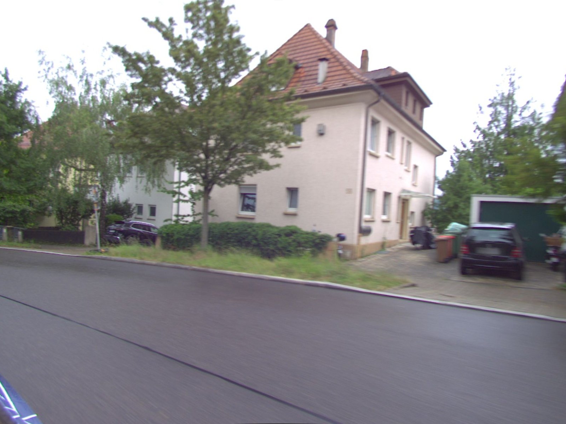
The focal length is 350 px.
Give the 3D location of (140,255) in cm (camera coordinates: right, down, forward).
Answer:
(-501, 148, 1241)

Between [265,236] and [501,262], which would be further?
[265,236]

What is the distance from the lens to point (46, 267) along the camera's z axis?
10670 mm

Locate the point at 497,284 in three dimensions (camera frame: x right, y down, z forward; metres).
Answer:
(5.75, 1.87, 9.48)

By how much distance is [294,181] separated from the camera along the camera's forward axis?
15728 millimetres

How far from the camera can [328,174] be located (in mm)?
14723

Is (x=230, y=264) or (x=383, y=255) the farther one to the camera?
(x=383, y=255)

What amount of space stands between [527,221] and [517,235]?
183 inches

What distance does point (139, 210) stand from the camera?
27.1 meters

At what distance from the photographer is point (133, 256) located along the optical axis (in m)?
12.2

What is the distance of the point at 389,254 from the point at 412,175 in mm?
7052

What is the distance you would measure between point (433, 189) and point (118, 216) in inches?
857

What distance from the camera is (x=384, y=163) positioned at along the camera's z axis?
16305 mm

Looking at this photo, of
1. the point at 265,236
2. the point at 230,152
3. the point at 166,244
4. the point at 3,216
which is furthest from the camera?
the point at 3,216

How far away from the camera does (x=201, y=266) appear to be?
10.0 m

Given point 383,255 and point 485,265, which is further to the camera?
point 383,255

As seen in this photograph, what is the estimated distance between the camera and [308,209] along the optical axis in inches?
601

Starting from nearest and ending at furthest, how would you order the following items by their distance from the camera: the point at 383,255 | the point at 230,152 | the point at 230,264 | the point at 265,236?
the point at 230,264 → the point at 230,152 → the point at 265,236 → the point at 383,255

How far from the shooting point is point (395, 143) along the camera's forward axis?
57.4 ft

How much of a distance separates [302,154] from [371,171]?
308 centimetres

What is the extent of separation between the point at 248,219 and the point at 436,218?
41.4ft

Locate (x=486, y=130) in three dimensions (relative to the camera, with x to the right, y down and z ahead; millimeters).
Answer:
(16388, -6344, 28494)

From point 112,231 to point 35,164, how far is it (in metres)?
7.14
